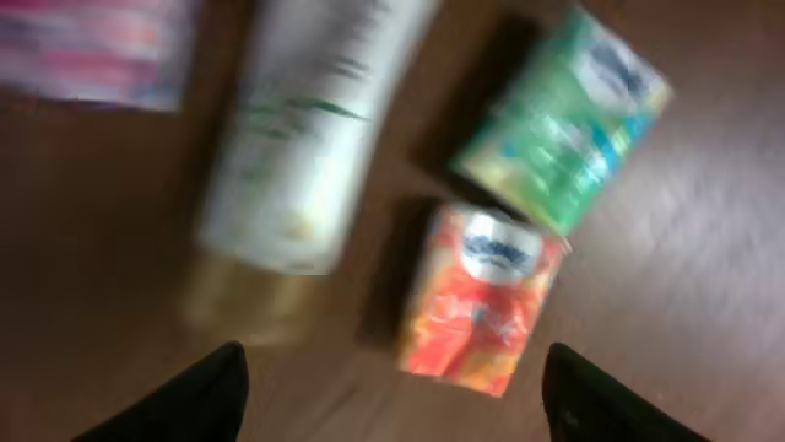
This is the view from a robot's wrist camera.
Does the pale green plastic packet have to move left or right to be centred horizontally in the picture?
left
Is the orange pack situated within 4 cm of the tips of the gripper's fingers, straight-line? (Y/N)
N
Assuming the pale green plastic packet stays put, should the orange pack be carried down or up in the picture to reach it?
up
